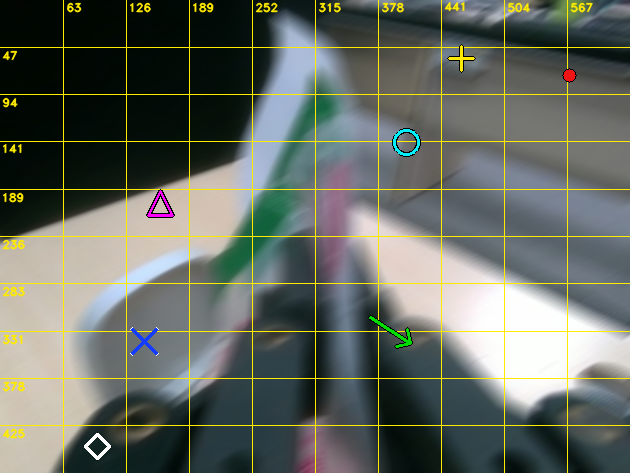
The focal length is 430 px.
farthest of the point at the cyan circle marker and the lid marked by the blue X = point at the cyan circle marker
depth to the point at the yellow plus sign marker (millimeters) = 1580
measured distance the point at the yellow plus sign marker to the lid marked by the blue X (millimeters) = 1665
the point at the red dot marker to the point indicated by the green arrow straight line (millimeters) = 1651
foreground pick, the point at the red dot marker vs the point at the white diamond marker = point at the white diamond marker
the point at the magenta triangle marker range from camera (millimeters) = 558
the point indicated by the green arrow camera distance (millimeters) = 70
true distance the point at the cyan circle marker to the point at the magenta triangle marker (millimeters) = 1467
